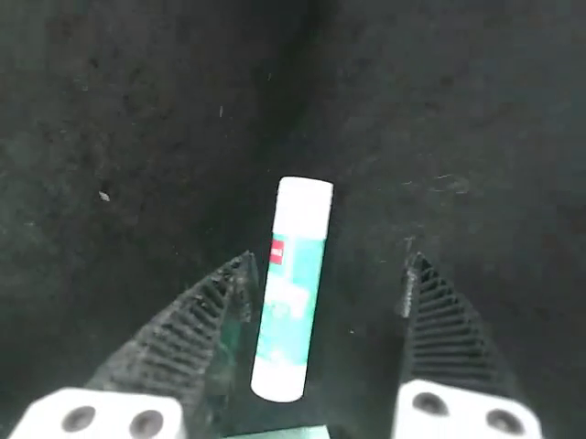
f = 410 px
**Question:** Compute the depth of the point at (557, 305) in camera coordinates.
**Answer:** Approx. 6.9 inches.

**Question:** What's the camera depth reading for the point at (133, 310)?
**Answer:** Approx. 6.8 inches.

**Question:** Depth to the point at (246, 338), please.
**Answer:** Approx. 6.7 inches.

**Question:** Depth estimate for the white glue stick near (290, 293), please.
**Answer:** Approx. 6.1 inches.

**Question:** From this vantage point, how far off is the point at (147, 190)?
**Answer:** Approx. 6.9 inches.

